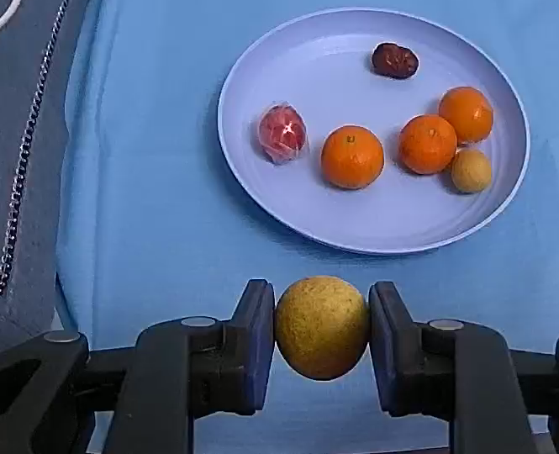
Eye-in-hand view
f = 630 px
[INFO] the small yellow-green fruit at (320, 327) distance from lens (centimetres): 13.0
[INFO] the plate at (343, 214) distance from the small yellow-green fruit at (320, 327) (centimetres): 25.1
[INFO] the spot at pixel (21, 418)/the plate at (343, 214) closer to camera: spot at pixel (21, 418)
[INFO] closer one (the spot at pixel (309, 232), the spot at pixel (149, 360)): spot at pixel (149, 360)
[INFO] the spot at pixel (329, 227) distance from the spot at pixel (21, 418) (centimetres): 30.8
